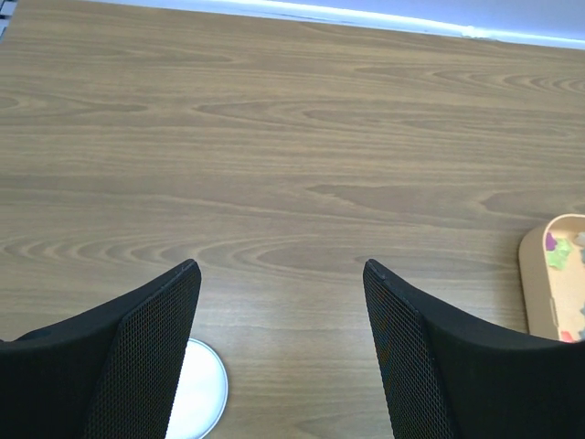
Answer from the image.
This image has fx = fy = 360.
In which lateral direction, left or right, does the white disc sit relative to the gripper?
Left.
